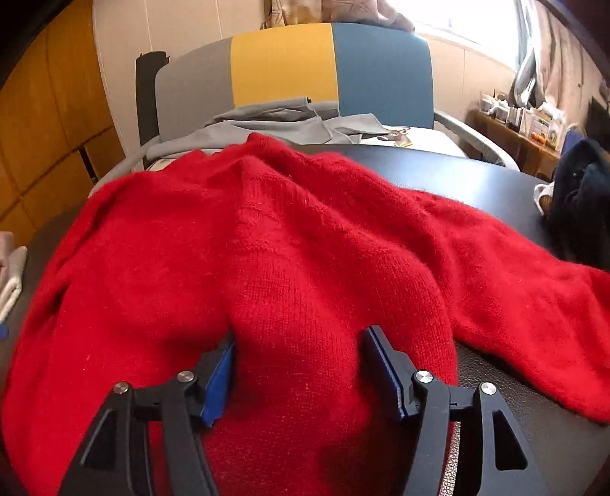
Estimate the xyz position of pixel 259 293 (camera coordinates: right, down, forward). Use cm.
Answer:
(-2.0, 1.2, 10.5)

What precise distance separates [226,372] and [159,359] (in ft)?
0.20

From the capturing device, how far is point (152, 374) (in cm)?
10.3

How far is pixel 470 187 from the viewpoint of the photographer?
0.24 m

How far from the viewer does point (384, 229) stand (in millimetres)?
155

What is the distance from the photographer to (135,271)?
15.6 cm

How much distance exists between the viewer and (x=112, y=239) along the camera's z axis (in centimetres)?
18.0

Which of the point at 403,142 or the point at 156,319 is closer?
the point at 156,319

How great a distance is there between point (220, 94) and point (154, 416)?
0.97 meters

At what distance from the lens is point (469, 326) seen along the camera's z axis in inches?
4.52

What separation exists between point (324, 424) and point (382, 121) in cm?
90.9

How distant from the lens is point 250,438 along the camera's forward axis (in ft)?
0.24

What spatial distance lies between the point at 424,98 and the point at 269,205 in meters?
0.90

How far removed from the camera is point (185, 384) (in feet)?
0.22

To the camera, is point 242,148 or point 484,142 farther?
point 484,142

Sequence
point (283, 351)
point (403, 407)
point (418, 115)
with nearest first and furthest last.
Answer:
point (403, 407)
point (283, 351)
point (418, 115)

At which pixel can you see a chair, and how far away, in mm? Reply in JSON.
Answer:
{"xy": [328, 68], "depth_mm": 603}

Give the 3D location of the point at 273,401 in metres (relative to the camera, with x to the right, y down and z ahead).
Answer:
(-0.012, 0.053, 0.081)
